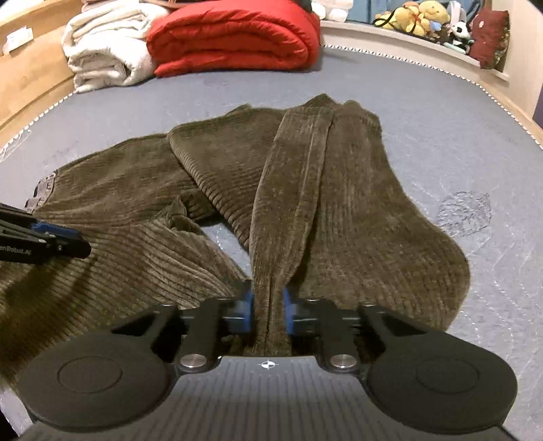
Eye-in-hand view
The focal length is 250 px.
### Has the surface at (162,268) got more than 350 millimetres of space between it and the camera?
No

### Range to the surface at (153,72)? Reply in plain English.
The surface at (153,72) sits about 759 millimetres away.

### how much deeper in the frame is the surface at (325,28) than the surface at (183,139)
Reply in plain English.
Approximately 585 millimetres.

